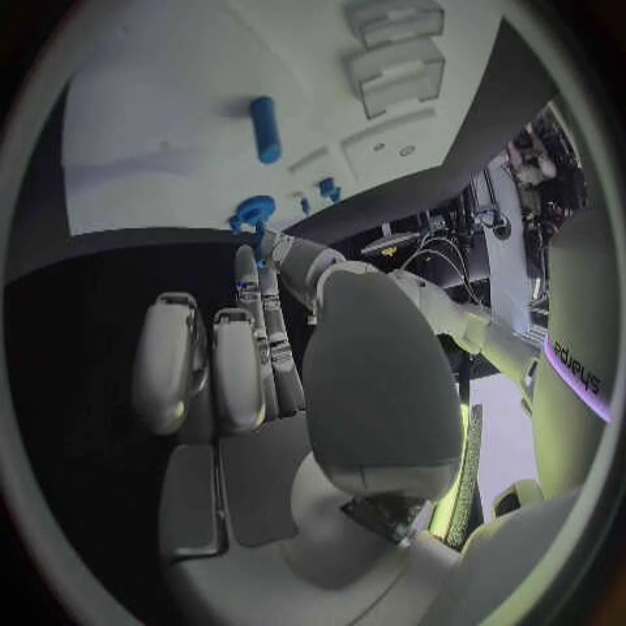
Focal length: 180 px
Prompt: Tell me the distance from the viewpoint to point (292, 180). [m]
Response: Approx. 0.211 metres

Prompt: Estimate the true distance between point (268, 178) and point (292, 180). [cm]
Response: Approx. 3.7 centimetres

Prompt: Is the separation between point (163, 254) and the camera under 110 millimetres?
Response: No

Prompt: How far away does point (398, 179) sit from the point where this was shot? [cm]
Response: Approx. 27.7 centimetres

